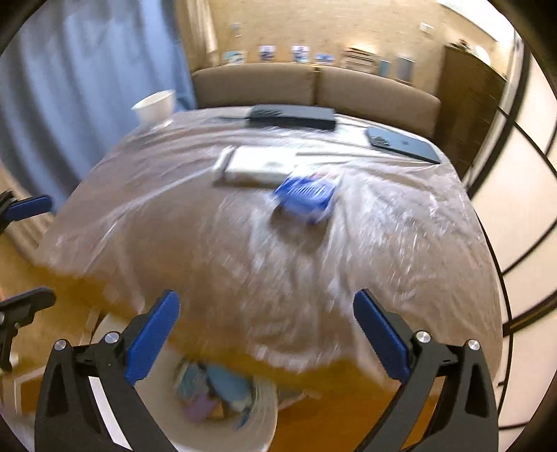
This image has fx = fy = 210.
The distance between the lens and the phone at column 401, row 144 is 29 centimeters.
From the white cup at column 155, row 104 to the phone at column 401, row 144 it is 45 centimeters.
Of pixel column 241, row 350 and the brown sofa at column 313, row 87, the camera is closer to pixel column 241, row 350.
